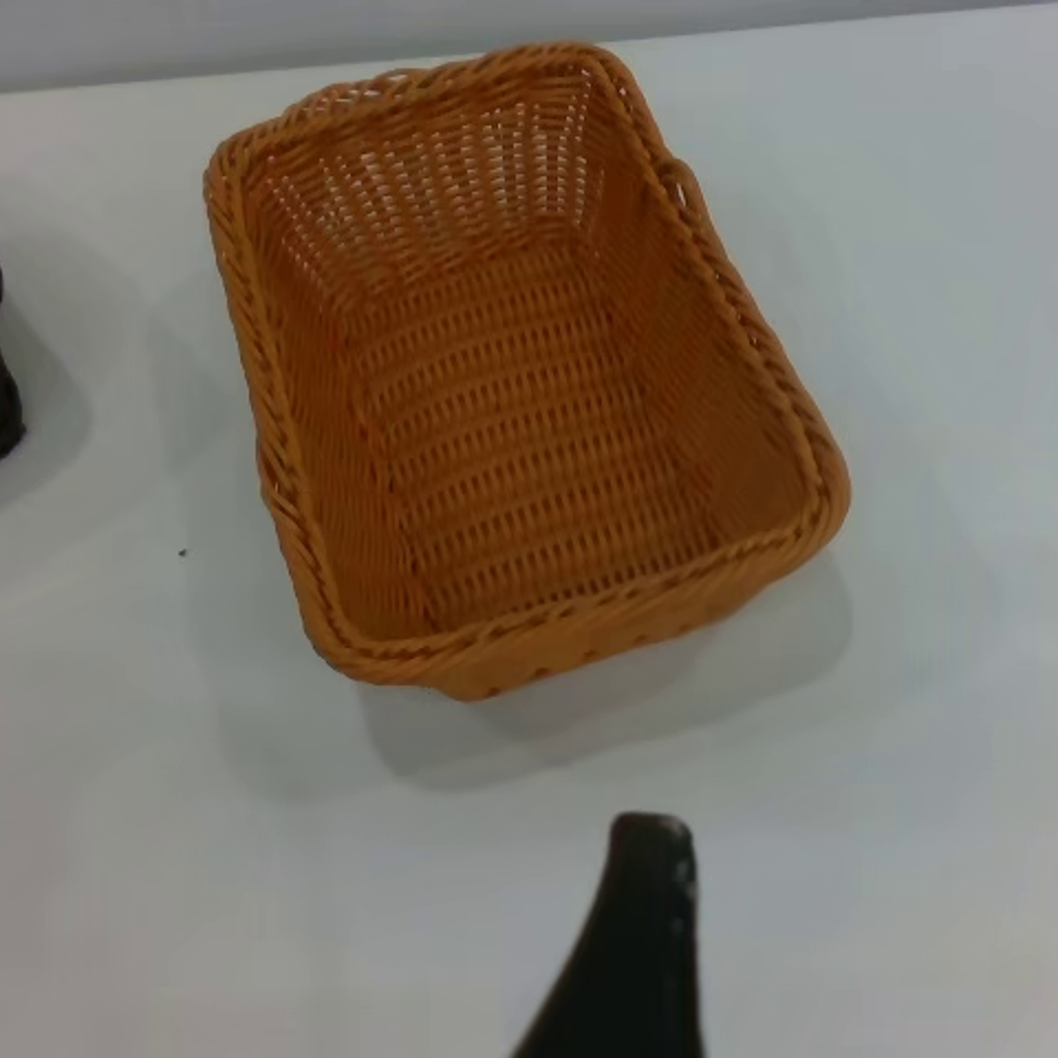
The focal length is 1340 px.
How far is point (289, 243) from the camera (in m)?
0.594
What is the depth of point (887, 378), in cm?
59.7
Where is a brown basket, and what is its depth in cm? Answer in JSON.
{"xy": [543, 441], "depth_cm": 58.2}
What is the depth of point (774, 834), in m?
0.487
